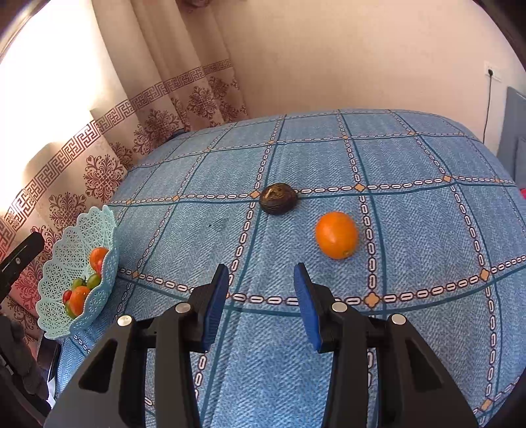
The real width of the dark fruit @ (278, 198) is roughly 0.04 metres.
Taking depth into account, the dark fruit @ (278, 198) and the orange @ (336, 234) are 0.08 metres apart.
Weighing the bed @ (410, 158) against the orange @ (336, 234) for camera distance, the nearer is the orange.
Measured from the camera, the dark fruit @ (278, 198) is 0.21 metres away.
